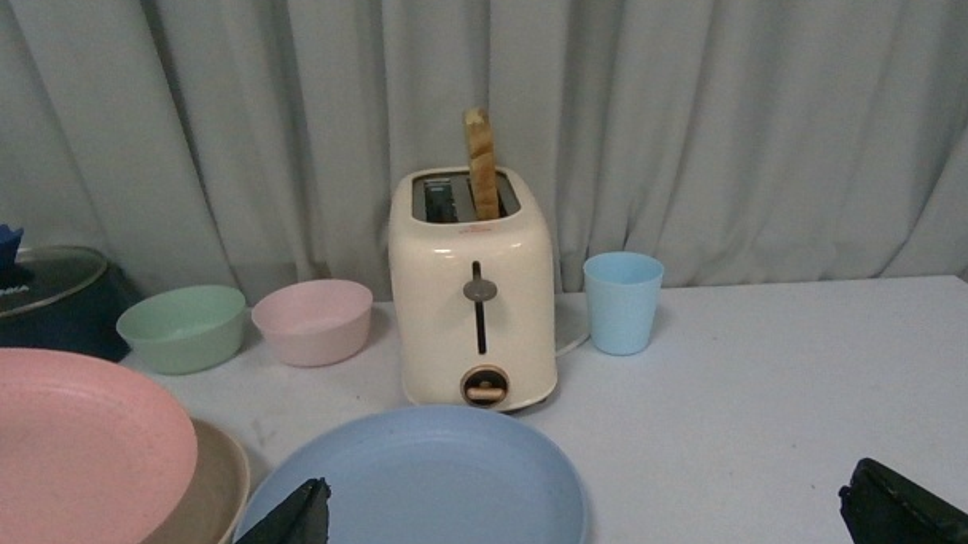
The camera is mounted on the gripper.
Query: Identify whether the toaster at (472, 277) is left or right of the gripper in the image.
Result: left
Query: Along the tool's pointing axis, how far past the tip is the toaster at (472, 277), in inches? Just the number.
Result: 14.1
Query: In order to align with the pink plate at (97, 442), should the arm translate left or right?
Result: left
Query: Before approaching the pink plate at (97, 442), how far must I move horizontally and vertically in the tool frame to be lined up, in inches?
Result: left: 11.5, down: 8.2
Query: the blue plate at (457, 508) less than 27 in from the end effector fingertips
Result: Yep.
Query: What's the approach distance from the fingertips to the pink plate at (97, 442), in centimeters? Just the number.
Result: 26.1
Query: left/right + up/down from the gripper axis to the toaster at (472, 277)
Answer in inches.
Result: left: 1.5, down: 5.0
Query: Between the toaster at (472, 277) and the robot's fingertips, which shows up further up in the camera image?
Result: The toaster at (472, 277).
